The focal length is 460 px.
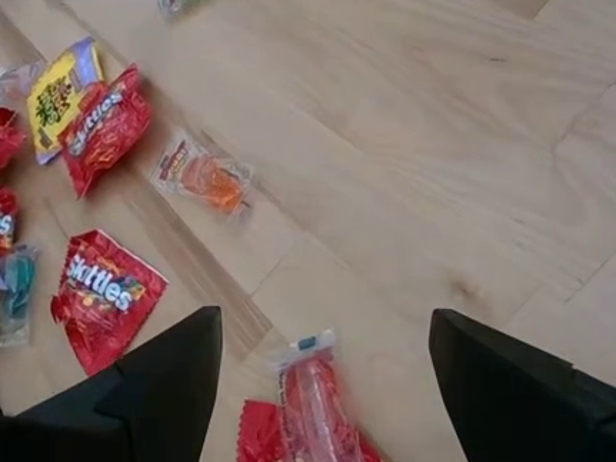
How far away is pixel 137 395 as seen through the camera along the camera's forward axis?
6.2 cm

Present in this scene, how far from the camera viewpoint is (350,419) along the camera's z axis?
198mm

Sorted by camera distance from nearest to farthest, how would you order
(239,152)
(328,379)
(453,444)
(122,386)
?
(122,386) → (453,444) → (328,379) → (239,152)

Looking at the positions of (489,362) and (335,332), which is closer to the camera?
(489,362)

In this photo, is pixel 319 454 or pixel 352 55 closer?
pixel 319 454

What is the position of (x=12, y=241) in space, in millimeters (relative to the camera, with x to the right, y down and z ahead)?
(-223, 7, 335)

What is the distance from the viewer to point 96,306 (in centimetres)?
26.7

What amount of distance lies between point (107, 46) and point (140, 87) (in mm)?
63

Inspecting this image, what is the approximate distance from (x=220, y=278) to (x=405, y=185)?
10.8 centimetres

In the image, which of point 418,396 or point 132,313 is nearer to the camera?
point 418,396

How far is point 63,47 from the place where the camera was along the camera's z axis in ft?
1.230

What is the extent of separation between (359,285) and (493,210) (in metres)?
0.067

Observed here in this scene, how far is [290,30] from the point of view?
0.277m

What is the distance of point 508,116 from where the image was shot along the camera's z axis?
0.210m

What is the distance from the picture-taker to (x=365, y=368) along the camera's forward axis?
0.674 feet

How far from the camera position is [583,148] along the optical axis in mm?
193

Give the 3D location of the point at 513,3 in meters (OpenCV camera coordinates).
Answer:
(0.096, -0.106, 0.223)

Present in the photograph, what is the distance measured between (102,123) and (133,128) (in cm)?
3.0

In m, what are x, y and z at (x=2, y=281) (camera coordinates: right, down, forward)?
(-0.210, 0.034, 0.304)

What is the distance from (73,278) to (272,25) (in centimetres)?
19.8

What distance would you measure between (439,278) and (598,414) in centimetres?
14.3

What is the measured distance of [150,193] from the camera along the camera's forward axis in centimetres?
28.9

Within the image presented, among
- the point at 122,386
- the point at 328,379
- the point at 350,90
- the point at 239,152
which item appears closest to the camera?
the point at 122,386
